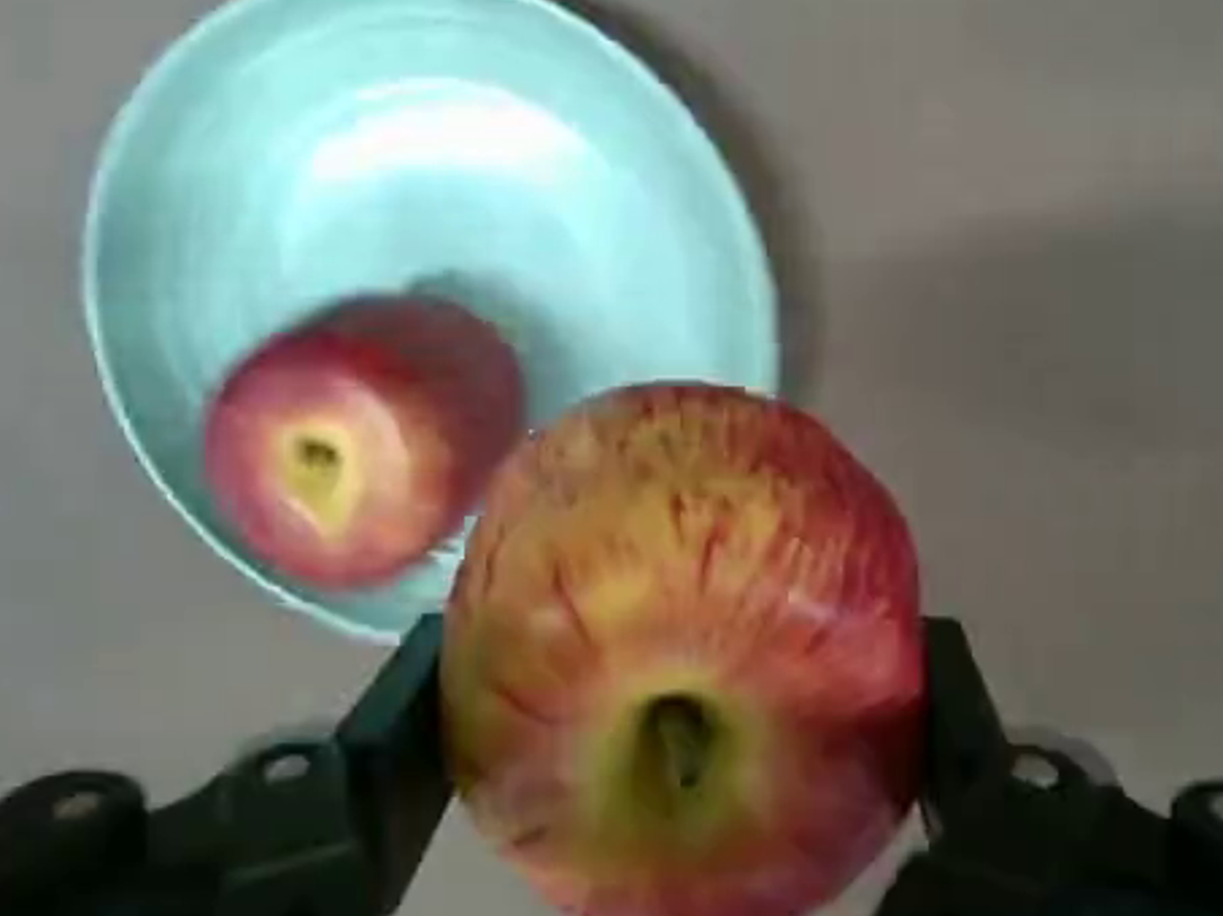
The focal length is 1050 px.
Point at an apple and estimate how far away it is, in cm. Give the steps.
Location: (681, 657)
Edges: (444, 667), (921, 667)
Size in pixels = 921 - 444 = 477 px
Physical size: about 5.8 cm
Distance from the camera = focal length * physical size / size in pixels = 1050 * 5.8 / 477 = 12.8 cm
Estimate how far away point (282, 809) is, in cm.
9.7
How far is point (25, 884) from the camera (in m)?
0.09
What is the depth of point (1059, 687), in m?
0.33
